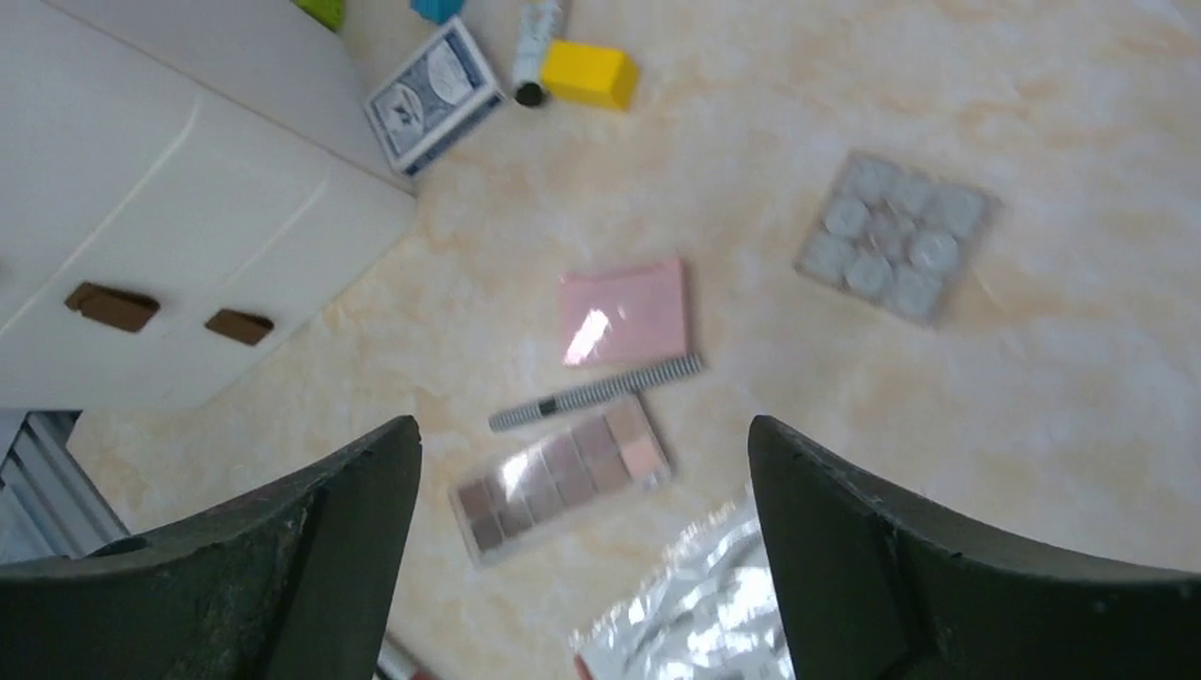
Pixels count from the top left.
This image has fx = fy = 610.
Sliding the grey round-celled palette away from the compact? Push it right or left, as the camera sees it?
[1] left [2] right
Answer: [2]
If a robot misplaced the compact onto the grey round-celled palette's location, which direction in the image fixes it, right or left?
[1] right [2] left
Answer: [2]
